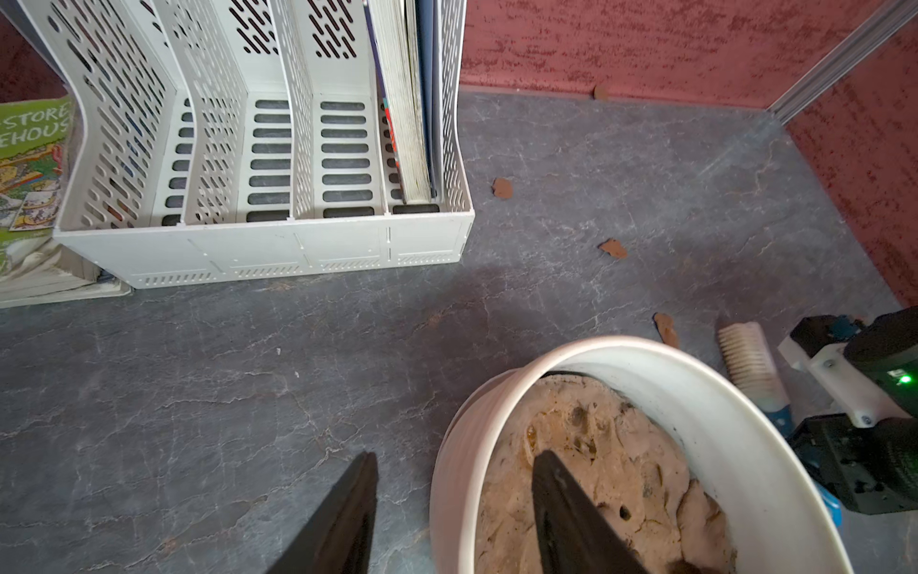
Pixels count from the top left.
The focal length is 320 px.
From the tips of the fingers, how far forward along the approach axis is the ceramic pot near <622, 343>?
[A] 14.7 cm
[B] 9.3 cm
=> [B]
With respect to the gripper, is the ceramic pot near <622, 343> located on the left or on the right?
[A] left
[B] right
=> [B]
